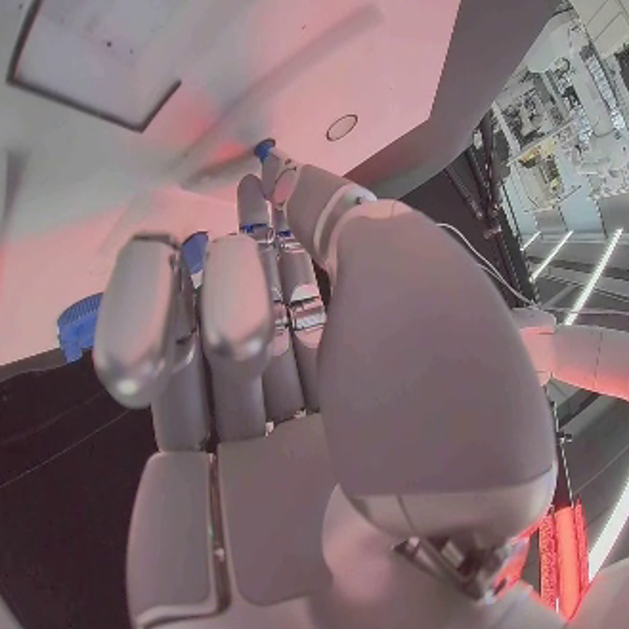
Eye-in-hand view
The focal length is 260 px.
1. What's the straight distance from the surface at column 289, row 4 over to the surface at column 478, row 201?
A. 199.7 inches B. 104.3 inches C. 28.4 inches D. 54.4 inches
C. 28.4 inches
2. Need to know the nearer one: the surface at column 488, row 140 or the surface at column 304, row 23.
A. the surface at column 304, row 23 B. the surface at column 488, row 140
A. the surface at column 304, row 23
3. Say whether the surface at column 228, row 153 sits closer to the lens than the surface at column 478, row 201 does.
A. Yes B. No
A. Yes
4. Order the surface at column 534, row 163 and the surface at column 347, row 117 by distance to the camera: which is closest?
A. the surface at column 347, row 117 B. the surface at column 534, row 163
A. the surface at column 347, row 117
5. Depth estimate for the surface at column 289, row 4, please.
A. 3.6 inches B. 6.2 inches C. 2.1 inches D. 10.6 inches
C. 2.1 inches
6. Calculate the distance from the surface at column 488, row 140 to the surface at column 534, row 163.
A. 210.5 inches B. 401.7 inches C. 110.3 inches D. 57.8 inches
C. 110.3 inches
